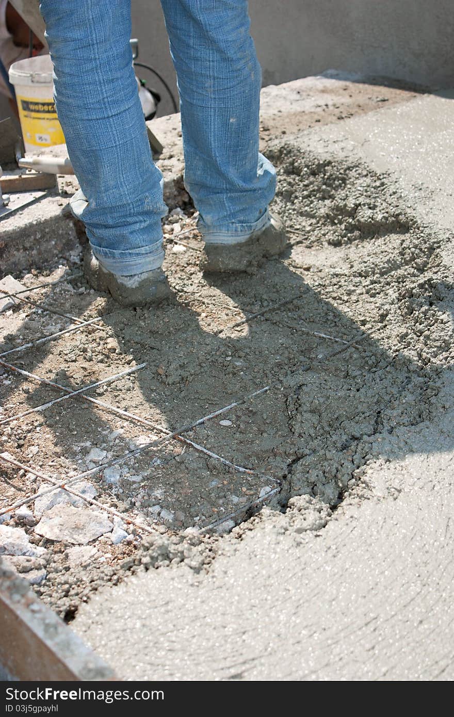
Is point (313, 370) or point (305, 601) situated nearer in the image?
point (305, 601)

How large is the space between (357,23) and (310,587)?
11.3 ft

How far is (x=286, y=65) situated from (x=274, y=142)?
160 centimetres

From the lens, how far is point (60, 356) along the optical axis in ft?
6.87

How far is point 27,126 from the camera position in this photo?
11.1 ft

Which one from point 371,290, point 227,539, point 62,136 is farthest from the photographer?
point 62,136

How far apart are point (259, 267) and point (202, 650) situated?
5.07 feet

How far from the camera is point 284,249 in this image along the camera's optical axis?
2572mm

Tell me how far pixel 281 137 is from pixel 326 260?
82 centimetres

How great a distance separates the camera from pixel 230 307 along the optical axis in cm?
228

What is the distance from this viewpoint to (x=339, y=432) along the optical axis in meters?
1.68

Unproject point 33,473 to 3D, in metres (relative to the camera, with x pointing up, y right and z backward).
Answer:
(-0.27, -0.45, -1.66)

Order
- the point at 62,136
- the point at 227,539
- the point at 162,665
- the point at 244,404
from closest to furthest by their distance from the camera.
the point at 162,665
the point at 227,539
the point at 244,404
the point at 62,136

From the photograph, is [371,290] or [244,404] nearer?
[244,404]

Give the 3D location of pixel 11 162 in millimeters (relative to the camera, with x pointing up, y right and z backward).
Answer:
(818, -900, -2980)

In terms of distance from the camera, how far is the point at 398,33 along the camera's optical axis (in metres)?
3.68

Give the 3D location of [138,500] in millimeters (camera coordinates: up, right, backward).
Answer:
(-314, -197, -1581)

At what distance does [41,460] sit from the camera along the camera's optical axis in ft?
5.65

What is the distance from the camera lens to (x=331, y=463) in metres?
1.57

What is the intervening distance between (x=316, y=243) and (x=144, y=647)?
1788mm

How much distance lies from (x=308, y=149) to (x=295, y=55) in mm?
1642

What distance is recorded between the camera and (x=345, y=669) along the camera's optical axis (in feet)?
3.64
